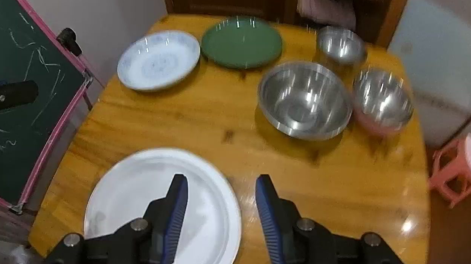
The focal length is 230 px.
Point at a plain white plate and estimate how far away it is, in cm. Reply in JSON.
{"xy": [203, 225], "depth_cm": 28.2}
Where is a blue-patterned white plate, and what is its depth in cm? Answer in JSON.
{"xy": [158, 59], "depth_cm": 47.6}
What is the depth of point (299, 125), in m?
0.36
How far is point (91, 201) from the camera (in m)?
0.29
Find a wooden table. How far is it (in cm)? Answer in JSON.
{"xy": [314, 181], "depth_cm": 31.0}
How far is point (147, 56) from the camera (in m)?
0.48
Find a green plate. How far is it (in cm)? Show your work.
Pixel: (241, 42)
Edge pixels: (200, 41), (283, 44)
Size in the image = sqrt((283 - 200)**2 + (44 - 41)**2) = 83 px
True size ~ 17.9 cm
Depth = focal length * true size / size in the image = 230 * 17.9 / 83 = 49.6 cm
